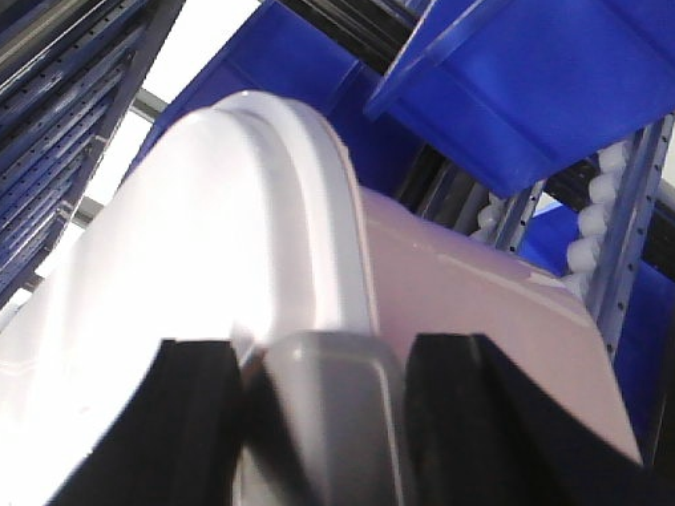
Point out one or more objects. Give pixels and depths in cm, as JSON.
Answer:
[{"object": "grey recessed handle", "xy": [324, 422], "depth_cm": 10.1}]

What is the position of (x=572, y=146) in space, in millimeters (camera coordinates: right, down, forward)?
(195, -89, 553)

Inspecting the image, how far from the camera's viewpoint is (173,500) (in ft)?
0.24

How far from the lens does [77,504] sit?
72 mm

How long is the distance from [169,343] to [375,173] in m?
0.78

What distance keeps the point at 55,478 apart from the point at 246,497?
0.09 meters

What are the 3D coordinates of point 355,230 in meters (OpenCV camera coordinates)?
(0.004, -0.004, 0.130)

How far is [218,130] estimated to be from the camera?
0.16m

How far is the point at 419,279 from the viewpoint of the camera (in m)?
0.16

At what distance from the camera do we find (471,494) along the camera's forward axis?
7.6 centimetres

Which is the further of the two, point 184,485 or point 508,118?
point 508,118

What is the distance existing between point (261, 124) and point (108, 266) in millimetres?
77

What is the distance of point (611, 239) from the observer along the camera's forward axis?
589 millimetres

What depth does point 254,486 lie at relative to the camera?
0.353 ft

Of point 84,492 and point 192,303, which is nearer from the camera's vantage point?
point 84,492

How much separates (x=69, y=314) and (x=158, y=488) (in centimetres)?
15.1

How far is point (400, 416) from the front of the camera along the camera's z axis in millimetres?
105

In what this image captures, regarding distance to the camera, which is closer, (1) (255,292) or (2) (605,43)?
(1) (255,292)
